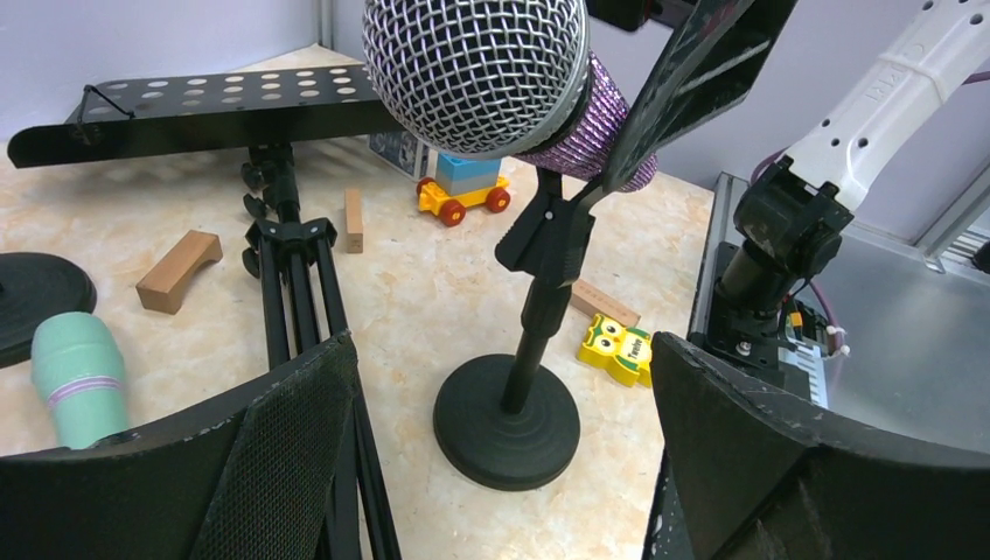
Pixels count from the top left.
If the glittery purple microphone at 493,82 were picked up and set down at the mint-green microphone at 77,361, it would have traveled across the image to the left.
The answer for where the mint-green microphone at 77,361 is vertically in the image relative to the glittery purple microphone at 493,82 is down.
Moving the mint-green microphone at 77,361 over to the owl toy requires a horizontal shift in the frame to the right.
